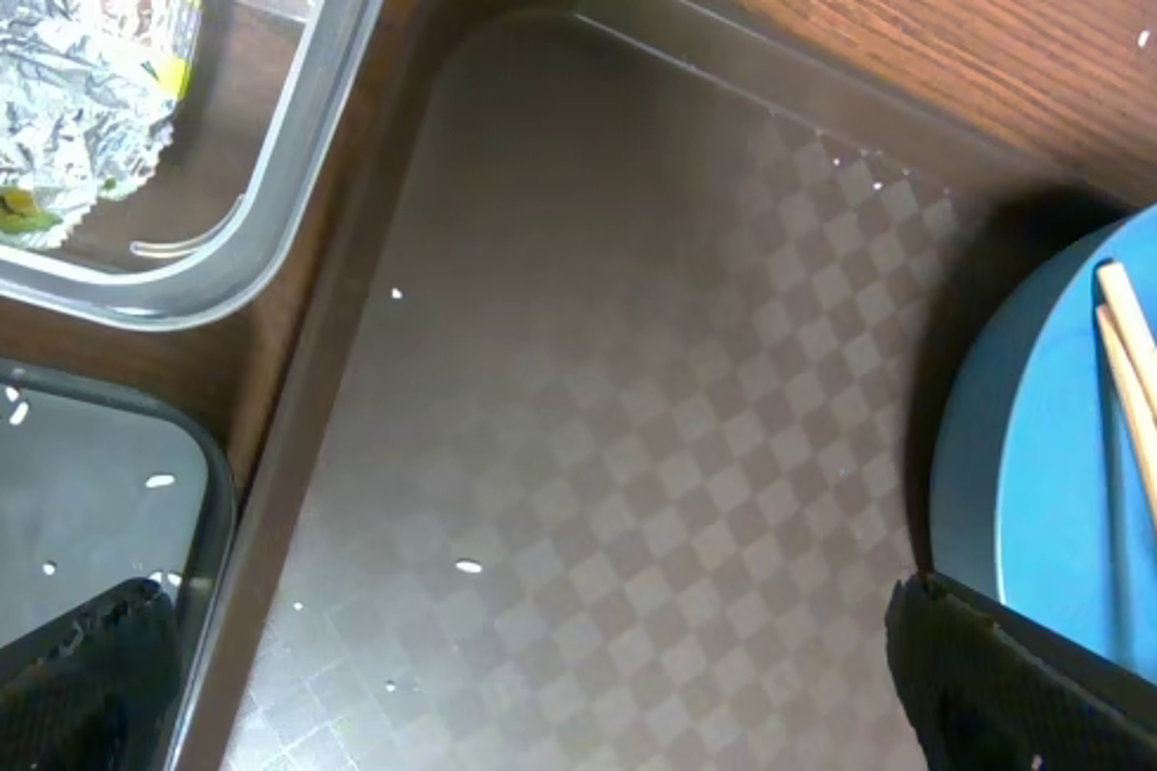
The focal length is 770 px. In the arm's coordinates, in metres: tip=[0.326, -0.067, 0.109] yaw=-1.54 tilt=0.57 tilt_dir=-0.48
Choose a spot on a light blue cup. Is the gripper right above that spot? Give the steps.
Light blue cup: at (1044, 535)
Spot straight below the gripper: (392, 487)
Error right in the picture ≈ 0.224 m
Error up in the picture ≈ -0.023 m
Picture right, in the arm's axes = (cos(yaw), sin(yaw)) = (cos(-1.54), sin(-1.54)) = (0.031, -1.000)
Picture up, in the arm's axes = (-sin(yaw), cos(yaw)) = (1.000, 0.031)
Move = error right × picture right + error up × picture up = 0.224 × (0.031, -1.000) + (-0.023) × (1.000, 0.031) = (-0.016, -0.225) m
Target = tip + move = (0.326, -0.067) + (-0.016, -0.225) = (0.310, -0.292) m
Distance to move = √((-0.016)² + (-0.225)²) = 0.226 m
Lined up (within 0.02 m)? 0.226 ≥ 0.02, so no
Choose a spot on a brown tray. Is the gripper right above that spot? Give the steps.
Brown tray: at (675, 237)
Spot straight below the gripper: (392, 487)
Error right in the picture ≈ 0.082 m
Error up in the picture ≈ 0.072 m
Picture right, in the arm's axes = (cos(yaw), sin(yaw)) = (cos(-1.54), sin(-1.54)) = (0.031, -1.000)
Picture up, in the arm's axes = (-sin(yaw), cos(yaw)) = (1.000, 0.031)
Move = error right × picture right + error up × picture up = 0.082 × (0.031, -1.000) + 0.072 × (1.000, 0.031) = (0.075, -0.080) m
Target = tip + move = (0.326, -0.067) + (0.075, -0.080) = (0.401, -0.147) m
Distance to move = √(0.075² + (-0.080)²) = 0.110 m
Lined up (within 0.02 m)? 0.110 ≥ 0.02, so no
